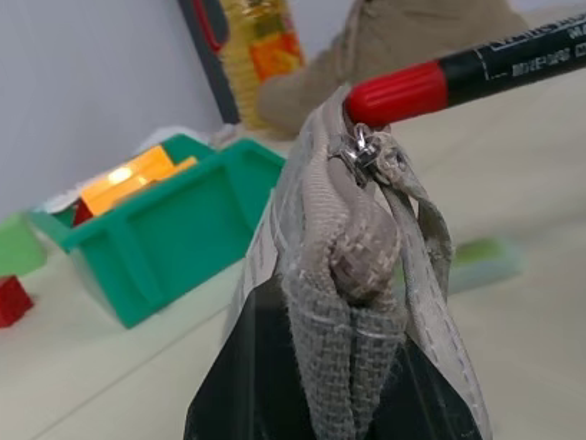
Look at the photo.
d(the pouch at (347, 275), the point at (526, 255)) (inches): 9
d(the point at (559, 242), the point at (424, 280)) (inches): 8
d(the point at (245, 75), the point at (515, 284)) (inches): 18
